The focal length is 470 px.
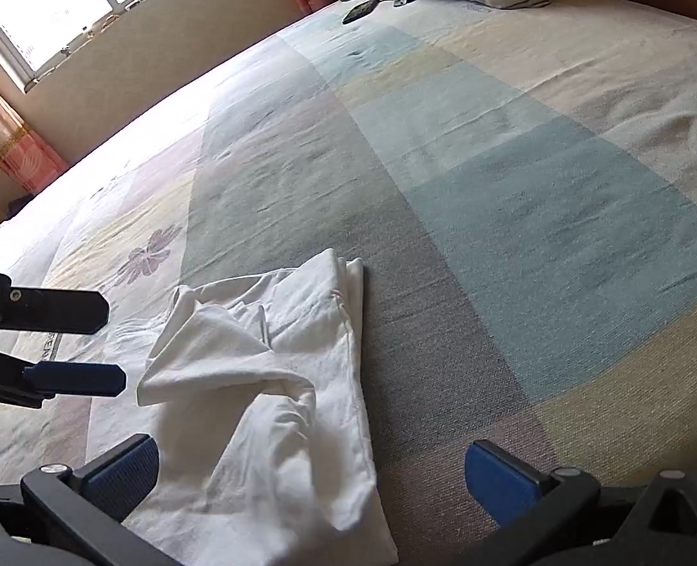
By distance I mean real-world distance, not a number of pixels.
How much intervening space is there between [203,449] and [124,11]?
2.687 metres

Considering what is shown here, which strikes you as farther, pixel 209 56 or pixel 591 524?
pixel 209 56

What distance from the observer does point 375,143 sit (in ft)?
1.684

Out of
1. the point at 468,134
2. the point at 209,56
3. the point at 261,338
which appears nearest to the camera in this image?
the point at 261,338

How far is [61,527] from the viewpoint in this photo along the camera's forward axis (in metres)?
0.059

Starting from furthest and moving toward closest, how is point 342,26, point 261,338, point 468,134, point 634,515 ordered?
point 342,26
point 468,134
point 261,338
point 634,515

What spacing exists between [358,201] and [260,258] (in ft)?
0.344

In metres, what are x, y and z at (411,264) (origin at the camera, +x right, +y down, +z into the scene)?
(0.046, -0.013, 0.348)

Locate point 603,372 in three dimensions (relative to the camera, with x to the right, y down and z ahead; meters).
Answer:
(0.135, 0.045, 0.224)

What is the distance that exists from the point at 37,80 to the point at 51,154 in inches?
18.63

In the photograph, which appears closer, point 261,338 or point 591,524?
point 591,524

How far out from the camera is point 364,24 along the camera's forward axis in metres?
0.964

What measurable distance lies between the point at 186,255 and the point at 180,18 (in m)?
2.273

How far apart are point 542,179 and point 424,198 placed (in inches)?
3.98

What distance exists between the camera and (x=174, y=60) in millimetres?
2289

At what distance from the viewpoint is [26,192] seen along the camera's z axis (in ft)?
7.664

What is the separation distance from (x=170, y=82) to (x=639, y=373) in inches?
105.01

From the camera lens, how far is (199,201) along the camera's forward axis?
61.8 centimetres

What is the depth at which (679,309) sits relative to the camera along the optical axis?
0.732 feet

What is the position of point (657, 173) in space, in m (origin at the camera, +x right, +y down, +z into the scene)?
(0.229, -0.084, 0.295)

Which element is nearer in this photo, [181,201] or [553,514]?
[553,514]

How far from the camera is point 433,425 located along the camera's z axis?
0.250m

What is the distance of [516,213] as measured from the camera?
33.5 centimetres
